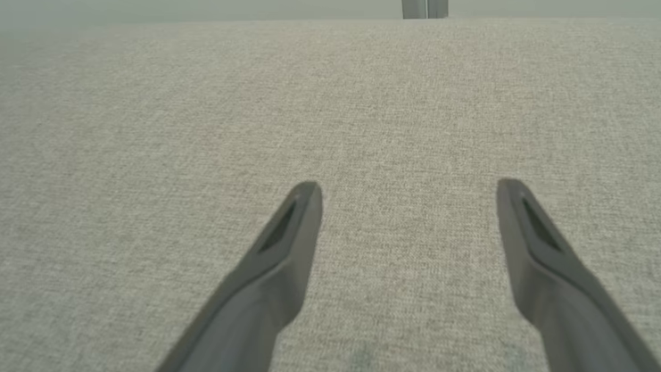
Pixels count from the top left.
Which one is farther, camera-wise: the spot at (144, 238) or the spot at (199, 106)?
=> spot at (199, 106)
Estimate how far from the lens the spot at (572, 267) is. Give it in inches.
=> 3.0
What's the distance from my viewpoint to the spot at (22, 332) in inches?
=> 6.9
